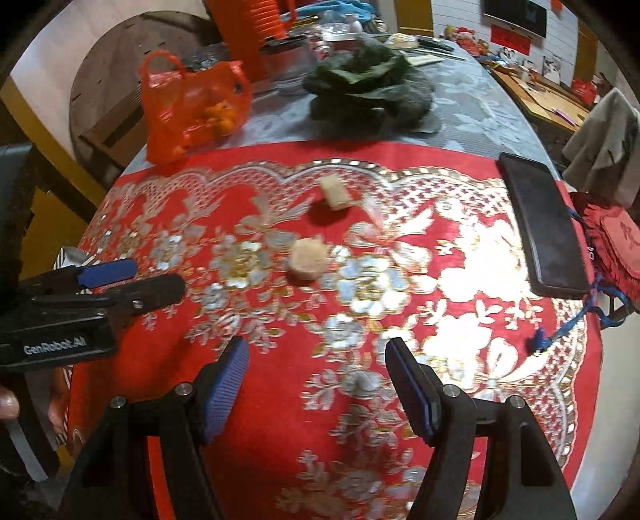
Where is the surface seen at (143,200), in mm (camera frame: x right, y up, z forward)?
(-274, 120, 307)

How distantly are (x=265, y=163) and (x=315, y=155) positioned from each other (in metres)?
0.06

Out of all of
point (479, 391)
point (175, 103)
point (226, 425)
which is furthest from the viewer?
point (175, 103)

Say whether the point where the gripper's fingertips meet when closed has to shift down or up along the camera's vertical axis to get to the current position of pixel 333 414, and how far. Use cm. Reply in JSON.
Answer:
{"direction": "down", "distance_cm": 5.2}

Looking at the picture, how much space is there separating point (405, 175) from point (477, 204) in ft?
0.24

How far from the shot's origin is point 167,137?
27.6cm

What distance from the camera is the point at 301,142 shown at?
0.27 m

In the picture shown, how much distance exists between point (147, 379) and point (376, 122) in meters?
0.37

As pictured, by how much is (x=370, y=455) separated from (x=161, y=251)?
0.919 ft

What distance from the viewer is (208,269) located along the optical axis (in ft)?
0.69

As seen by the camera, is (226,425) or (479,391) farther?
(226,425)

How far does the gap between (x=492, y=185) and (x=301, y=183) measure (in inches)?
7.60

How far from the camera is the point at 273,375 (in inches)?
6.23

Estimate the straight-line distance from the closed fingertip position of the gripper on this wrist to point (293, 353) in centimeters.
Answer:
4.1

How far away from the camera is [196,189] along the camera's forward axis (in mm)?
273

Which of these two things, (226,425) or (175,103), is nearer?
(226,425)

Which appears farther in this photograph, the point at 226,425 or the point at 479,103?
the point at 479,103

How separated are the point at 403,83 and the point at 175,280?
0.28 metres

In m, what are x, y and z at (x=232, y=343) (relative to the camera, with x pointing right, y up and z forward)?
(-0.039, -0.032, 0.108)

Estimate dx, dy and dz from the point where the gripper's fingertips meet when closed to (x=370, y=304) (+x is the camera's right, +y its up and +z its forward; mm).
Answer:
(37, 17, 36)

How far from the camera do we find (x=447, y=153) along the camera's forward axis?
0.21m

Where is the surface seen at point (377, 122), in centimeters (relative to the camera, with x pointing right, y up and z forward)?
(7.4, 18.4, 24.6)

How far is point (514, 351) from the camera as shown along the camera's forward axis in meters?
0.12

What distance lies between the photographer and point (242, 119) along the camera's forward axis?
29.9cm

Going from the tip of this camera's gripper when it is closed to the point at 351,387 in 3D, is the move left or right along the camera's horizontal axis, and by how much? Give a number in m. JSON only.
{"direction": "right", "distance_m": 0.022}

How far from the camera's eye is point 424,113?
227mm

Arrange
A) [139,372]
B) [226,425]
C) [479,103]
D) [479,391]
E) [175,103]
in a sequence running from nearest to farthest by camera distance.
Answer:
[479,391]
[226,425]
[139,372]
[175,103]
[479,103]
